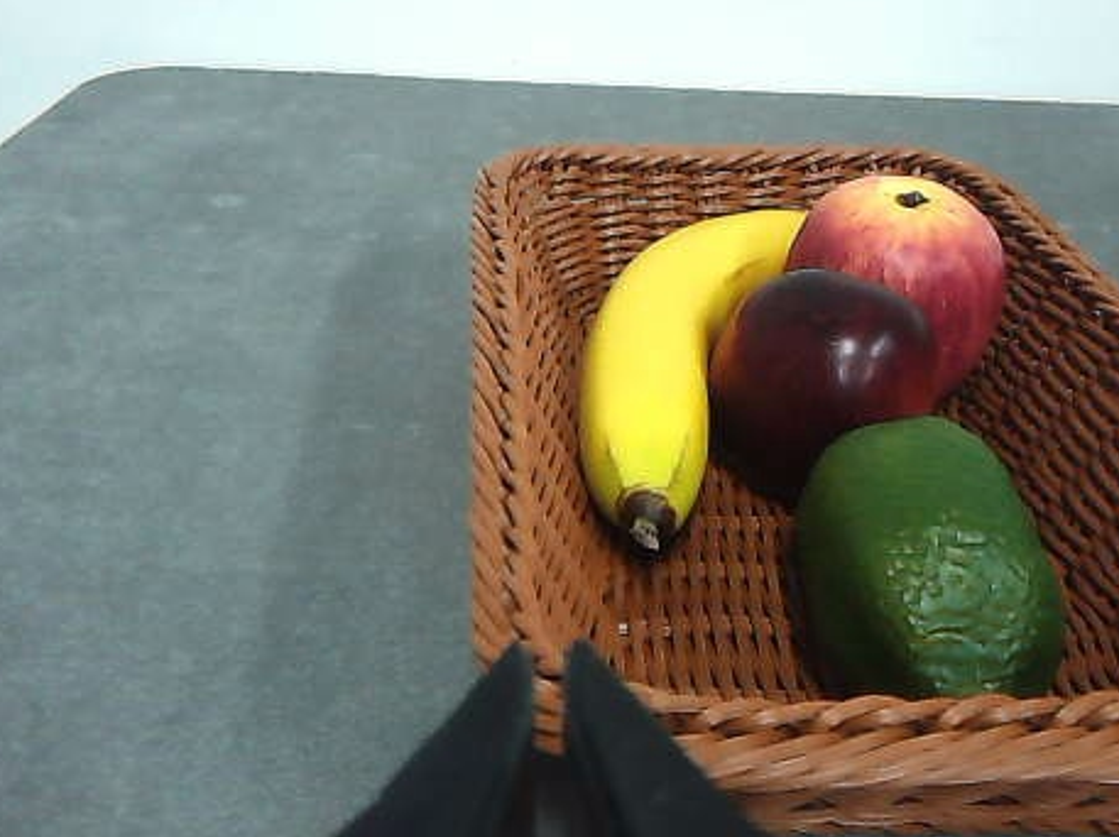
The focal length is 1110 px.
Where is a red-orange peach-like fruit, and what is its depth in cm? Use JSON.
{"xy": [904, 241], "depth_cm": 33.6}
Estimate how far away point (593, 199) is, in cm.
42.4
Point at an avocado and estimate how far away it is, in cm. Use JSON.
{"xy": [931, 559], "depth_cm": 23.5}
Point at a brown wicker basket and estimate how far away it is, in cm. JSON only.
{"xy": [554, 554], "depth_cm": 24.6}
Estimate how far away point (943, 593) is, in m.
0.230
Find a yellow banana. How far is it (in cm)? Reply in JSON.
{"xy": [659, 356], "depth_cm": 31.8}
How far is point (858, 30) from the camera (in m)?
0.692
